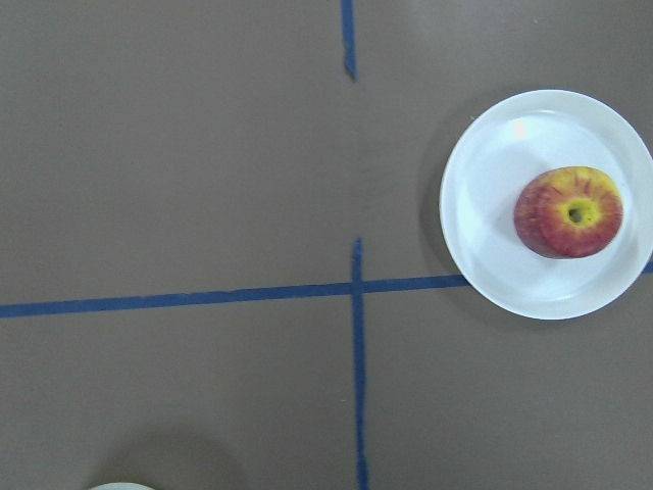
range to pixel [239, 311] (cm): 37.7
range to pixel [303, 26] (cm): 39.0
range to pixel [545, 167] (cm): 40.0
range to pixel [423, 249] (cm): 39.1
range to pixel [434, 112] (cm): 39.6
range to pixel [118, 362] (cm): 36.9
